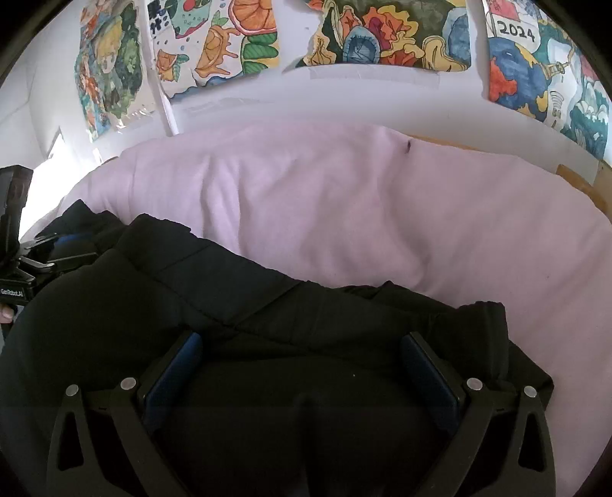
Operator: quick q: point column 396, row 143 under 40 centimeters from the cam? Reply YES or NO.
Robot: YES
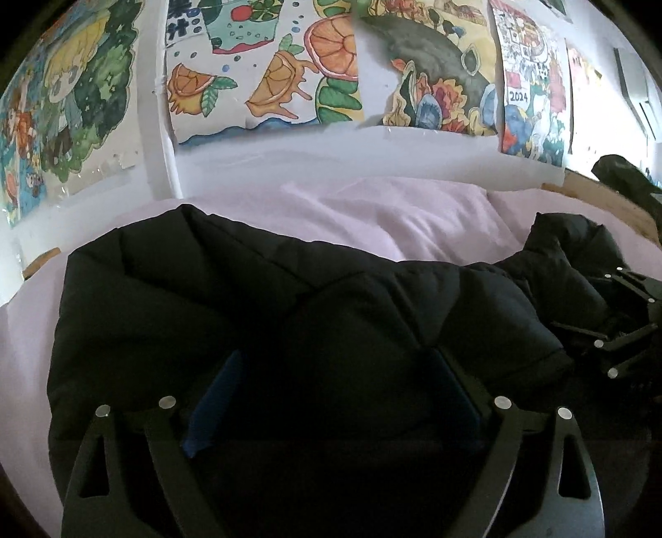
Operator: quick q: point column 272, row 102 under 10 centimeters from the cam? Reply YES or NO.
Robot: NO
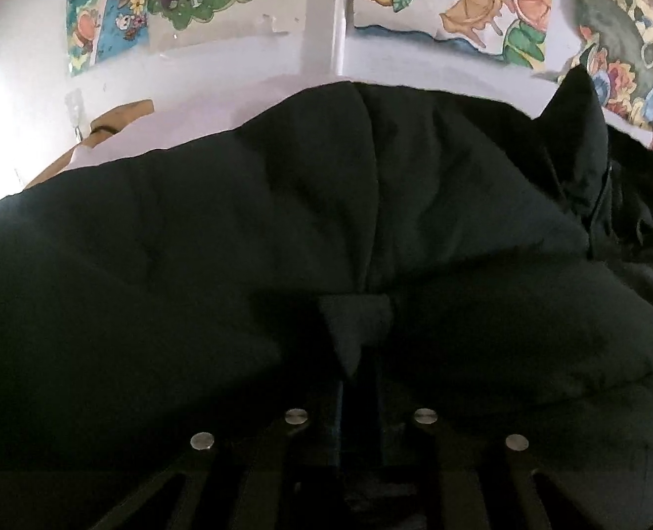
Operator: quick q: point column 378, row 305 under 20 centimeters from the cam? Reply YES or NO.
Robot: YES
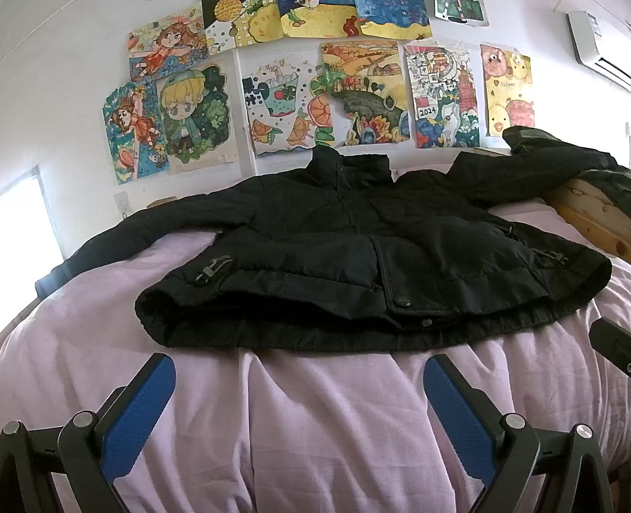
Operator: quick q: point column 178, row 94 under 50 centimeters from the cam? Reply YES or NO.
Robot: NO
